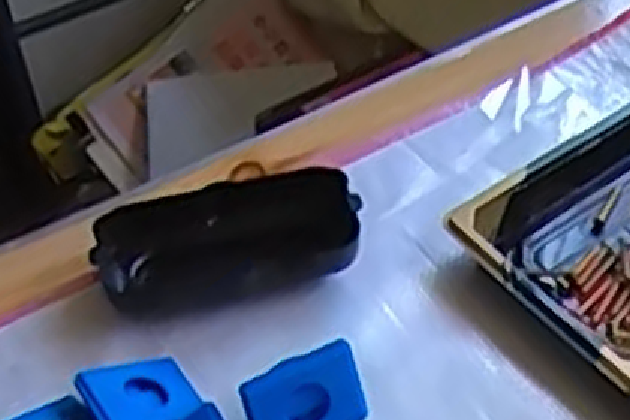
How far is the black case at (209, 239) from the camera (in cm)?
48.2
